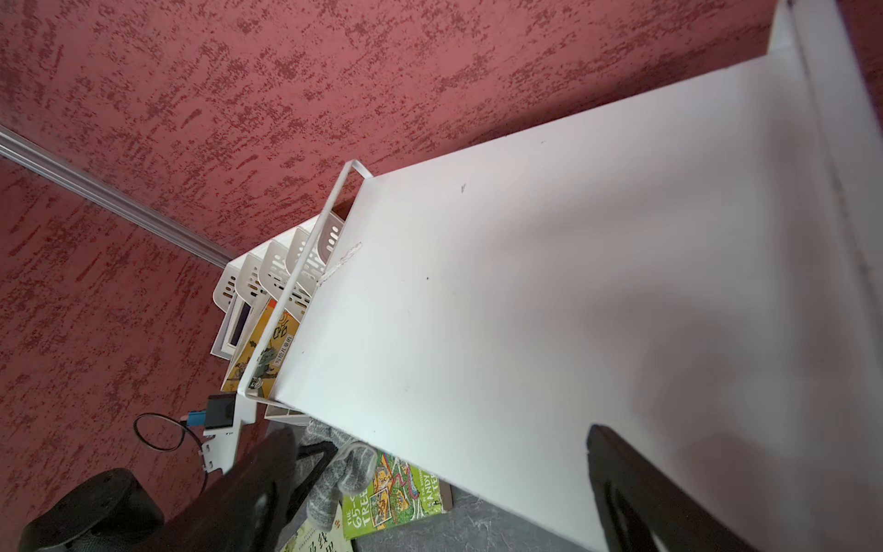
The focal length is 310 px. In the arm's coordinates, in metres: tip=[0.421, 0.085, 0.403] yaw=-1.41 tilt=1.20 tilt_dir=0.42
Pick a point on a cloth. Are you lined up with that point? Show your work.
Cloth: at (347, 476)
Spot straight below the gripper: (501, 466)
Error right in the picture ≈ -0.271 m
Error up in the picture ≈ 0.025 m (as if seen from straight overhead; perspective puts the point's pixel below the landing spot)
Picture right, in the arm's axes = (cos(yaw), sin(yaw)) = (cos(-1.41), sin(-1.41)) = (0.160, -0.987)
Picture up, in the arm's axes = (-sin(yaw), cos(yaw)) = (0.987, 0.160)
Move = error right × picture right + error up × picture up = -0.271 × (0.160, -0.987) + 0.025 × (0.987, 0.160) = (-0.019, 0.271) m
New position = tip + move = (0.421, 0.085) + (-0.019, 0.271) = (0.402, 0.356) m
Length of the move = √((-0.019)² + 0.271²) = 0.272 m
Lined up (within 0.02 m)? 0.272 ≥ 0.02, so no
